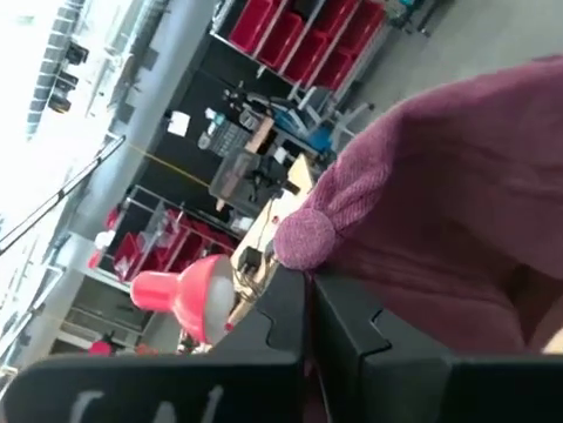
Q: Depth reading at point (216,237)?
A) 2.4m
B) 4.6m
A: B) 4.6m
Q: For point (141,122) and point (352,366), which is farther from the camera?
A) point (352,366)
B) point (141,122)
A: B) point (141,122)
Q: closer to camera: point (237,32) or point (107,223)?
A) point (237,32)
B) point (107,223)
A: A) point (237,32)
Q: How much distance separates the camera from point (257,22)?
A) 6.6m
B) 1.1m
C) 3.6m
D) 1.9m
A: C) 3.6m
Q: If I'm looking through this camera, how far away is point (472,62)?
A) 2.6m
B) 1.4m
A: A) 2.6m
